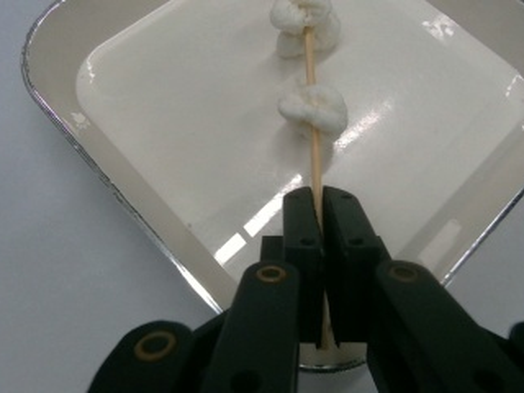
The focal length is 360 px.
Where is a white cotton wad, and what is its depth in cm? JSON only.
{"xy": [311, 105], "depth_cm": 9.4}
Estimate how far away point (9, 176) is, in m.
0.118
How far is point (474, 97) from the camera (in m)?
0.134
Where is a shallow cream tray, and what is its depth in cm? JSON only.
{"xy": [469, 103], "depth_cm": 13.3}
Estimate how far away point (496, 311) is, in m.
0.112
